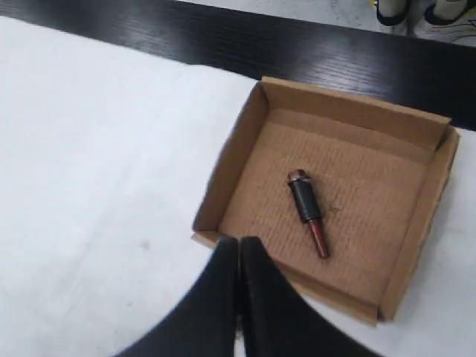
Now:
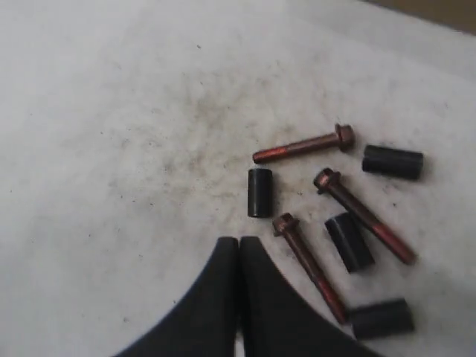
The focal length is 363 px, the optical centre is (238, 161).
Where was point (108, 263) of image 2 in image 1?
out of view
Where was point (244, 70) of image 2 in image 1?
hidden
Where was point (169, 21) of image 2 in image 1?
[88, 278]
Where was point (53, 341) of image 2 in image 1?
out of view
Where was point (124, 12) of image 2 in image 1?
[41, 262]
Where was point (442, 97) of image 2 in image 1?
out of view
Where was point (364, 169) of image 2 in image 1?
out of view
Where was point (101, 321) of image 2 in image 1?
out of view
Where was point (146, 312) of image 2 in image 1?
out of view
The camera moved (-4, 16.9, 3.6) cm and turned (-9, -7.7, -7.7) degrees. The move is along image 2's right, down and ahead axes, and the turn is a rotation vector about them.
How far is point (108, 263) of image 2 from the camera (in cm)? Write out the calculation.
Match in image 1: out of view, so can't triangulate
Estimated depth ≈ 31.0 cm
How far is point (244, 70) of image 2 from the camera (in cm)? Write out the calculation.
Match in image 1: hidden, so can't triangulate
Estimated depth ≈ 30.1 cm
